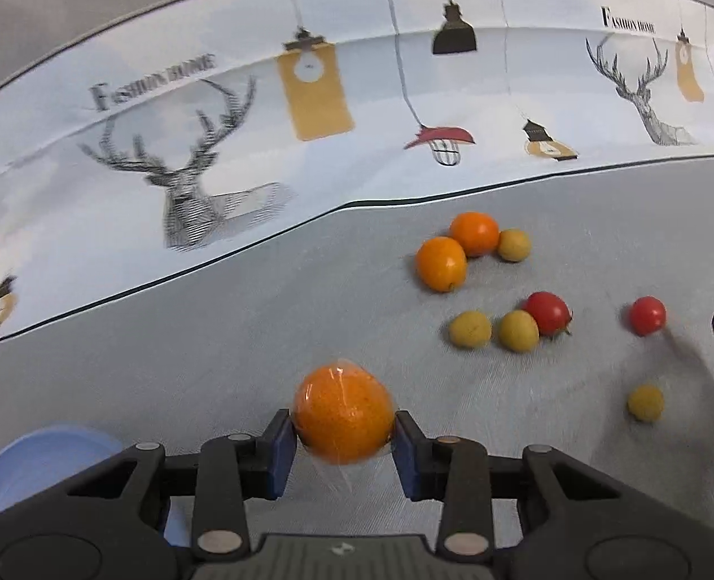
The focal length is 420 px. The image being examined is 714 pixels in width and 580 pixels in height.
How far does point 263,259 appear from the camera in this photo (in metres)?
0.326

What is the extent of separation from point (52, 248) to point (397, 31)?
0.433m

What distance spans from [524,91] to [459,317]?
13.88 inches

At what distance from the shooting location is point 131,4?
29.1 cm

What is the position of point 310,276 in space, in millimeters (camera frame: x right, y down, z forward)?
(-35, -10, 313)

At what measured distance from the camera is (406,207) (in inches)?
13.94

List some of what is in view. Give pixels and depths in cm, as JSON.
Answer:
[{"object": "plastic-wrapped orange", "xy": [344, 413], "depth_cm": 13.2}, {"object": "light blue bowl", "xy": [30, 467], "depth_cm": 20.3}]

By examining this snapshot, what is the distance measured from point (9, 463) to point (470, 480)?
29.9cm

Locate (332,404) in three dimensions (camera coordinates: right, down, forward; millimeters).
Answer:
(-8, 37, 134)

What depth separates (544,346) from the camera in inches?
10.66

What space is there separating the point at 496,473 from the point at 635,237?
0.349 meters

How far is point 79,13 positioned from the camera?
27.4cm

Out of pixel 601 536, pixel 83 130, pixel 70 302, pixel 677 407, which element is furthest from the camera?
pixel 83 130

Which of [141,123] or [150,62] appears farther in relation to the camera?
[141,123]

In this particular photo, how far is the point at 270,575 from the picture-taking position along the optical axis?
50mm

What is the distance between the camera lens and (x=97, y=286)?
325 mm

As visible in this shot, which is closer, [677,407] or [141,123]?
[677,407]

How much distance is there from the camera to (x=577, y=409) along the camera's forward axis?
238 millimetres
